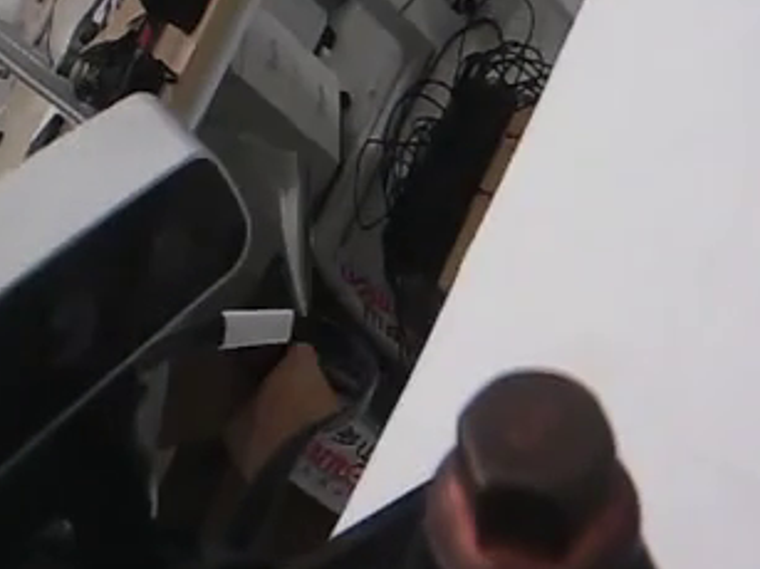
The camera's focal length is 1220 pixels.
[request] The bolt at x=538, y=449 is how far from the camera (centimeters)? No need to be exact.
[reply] 9
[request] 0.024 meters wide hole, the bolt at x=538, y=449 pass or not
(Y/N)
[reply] Y
